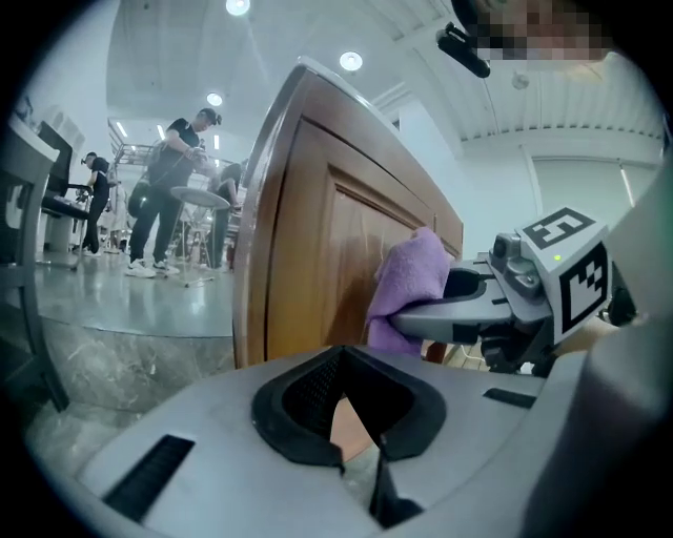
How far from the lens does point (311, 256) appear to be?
0.412 ft

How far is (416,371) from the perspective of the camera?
0.213 feet

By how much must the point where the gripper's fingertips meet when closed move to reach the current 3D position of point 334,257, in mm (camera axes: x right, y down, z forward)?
(-12, -62, 36)

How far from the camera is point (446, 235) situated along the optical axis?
323 mm

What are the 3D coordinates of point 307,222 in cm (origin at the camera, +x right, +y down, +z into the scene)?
(-2.5, -3.6, 12.0)

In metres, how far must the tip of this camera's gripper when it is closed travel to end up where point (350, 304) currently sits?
0.06

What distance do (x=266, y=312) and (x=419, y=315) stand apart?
4.56 inches

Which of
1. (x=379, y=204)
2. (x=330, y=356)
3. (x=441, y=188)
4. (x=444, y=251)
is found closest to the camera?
(x=330, y=356)

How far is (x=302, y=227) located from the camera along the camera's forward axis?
11.8 cm

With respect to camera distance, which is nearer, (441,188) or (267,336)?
(267,336)

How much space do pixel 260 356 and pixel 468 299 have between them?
0.549ft

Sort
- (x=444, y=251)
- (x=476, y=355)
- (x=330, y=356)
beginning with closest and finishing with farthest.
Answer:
(x=330, y=356) → (x=444, y=251) → (x=476, y=355)

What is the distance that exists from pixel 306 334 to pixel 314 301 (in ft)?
0.10

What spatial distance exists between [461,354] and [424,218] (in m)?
0.90

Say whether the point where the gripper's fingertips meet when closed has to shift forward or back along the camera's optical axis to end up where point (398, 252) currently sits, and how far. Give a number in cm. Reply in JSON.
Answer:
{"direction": "forward", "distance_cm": 2.7}

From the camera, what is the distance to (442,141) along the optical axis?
208.4 cm

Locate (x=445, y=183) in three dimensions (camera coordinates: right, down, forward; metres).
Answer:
(1.736, -1.380, 2.131)

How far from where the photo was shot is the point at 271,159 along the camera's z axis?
9.6cm

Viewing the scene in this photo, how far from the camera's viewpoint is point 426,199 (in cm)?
24.6

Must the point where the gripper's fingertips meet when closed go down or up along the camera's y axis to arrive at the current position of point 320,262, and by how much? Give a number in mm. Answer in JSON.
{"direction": "up", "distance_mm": 58}

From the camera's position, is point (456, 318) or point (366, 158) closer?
point (456, 318)

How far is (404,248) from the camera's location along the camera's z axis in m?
0.14

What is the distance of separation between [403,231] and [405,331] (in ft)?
0.47

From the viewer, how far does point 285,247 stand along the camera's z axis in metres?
0.11

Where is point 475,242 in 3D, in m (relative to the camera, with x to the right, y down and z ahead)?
(1.925, -0.358, 1.815)

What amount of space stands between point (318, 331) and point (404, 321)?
0.248ft

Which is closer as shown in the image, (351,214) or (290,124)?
(290,124)
